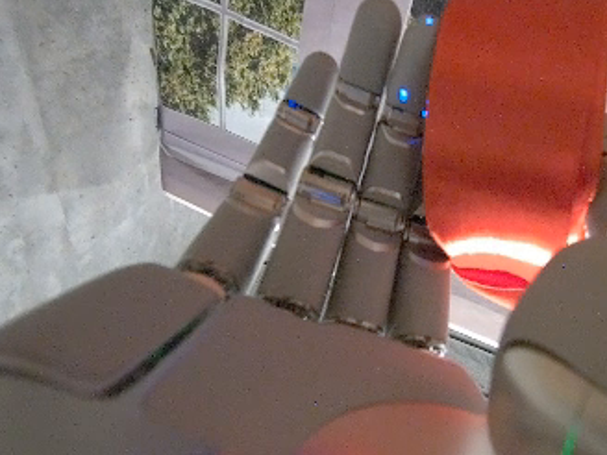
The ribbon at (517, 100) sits 8.4 cm from the camera.
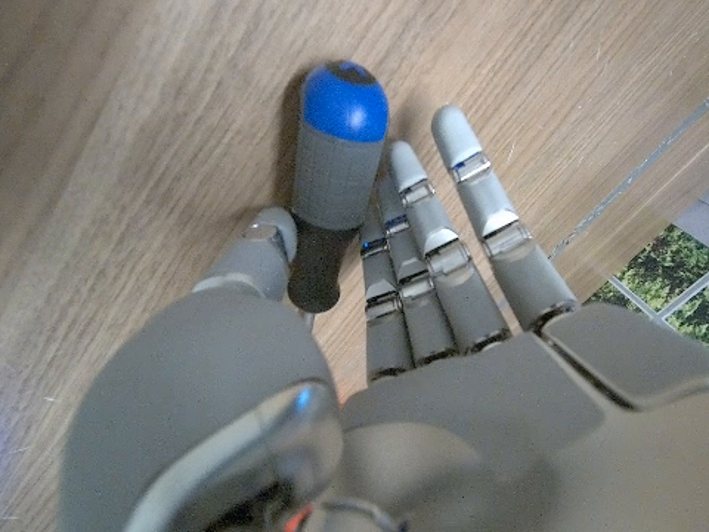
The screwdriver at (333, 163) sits 11.5 cm from the camera.
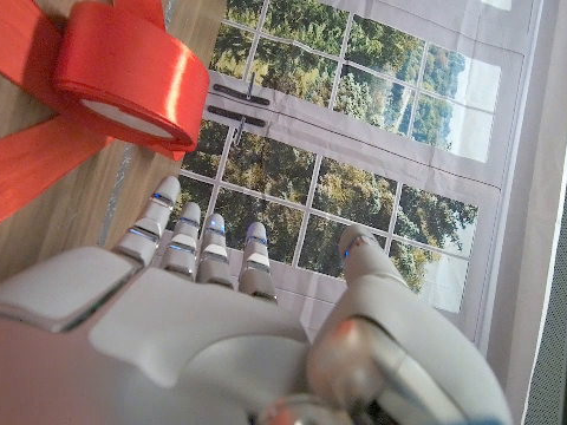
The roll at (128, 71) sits 13.4 cm from the camera.
